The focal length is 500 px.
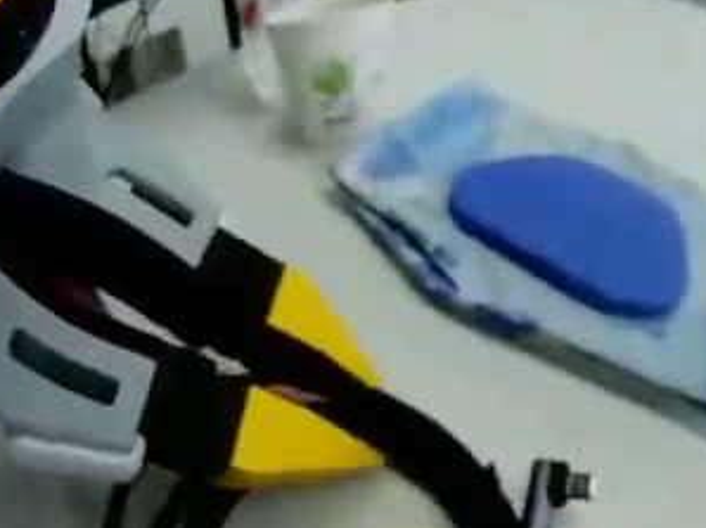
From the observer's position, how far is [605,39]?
43.6cm

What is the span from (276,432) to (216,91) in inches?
15.57

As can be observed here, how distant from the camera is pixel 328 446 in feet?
0.387

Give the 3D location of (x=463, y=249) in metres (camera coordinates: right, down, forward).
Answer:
(0.043, -0.006, 0.194)

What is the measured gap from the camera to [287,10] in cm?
28.3

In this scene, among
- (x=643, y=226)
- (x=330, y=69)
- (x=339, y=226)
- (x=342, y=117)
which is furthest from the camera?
(x=342, y=117)

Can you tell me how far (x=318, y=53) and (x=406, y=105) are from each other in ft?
0.315

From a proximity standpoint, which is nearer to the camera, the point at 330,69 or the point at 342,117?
the point at 330,69

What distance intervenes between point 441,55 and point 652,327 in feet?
1.112

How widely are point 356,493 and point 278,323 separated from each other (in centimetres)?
5.3

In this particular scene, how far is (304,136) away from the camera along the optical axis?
0.299 m

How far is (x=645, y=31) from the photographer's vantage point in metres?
0.465

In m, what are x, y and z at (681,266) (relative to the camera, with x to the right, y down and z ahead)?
(0.121, -0.002, 0.160)

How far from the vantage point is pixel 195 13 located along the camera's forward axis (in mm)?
1650

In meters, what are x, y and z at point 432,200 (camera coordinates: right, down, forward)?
(0.035, -0.029, 0.221)

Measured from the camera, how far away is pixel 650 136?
0.265m

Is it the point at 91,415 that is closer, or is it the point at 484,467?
the point at 91,415

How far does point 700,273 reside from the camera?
16.0 cm

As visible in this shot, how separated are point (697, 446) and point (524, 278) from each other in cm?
8.8

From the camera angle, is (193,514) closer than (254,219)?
Yes

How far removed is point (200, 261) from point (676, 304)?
15.5cm

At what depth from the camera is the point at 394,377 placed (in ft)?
0.533

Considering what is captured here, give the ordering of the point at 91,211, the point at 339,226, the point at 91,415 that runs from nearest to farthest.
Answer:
the point at 91,415, the point at 91,211, the point at 339,226
